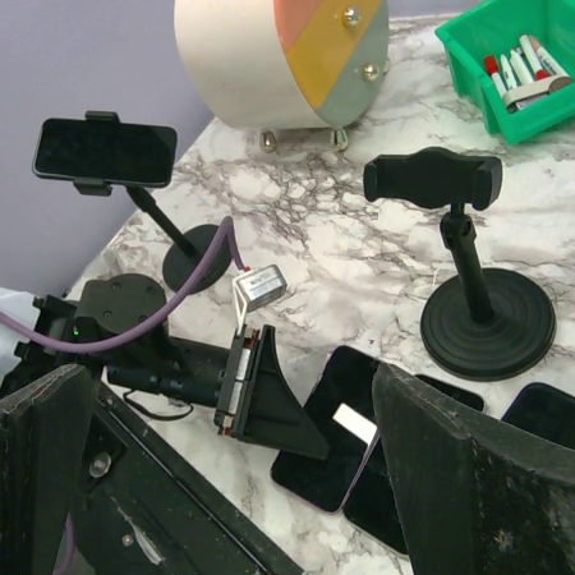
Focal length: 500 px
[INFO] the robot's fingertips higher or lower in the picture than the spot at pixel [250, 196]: Lower.
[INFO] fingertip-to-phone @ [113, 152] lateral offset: Left: 13.4 cm.
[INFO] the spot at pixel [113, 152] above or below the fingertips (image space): Above.
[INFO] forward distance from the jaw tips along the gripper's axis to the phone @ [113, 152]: 38.0 cm.
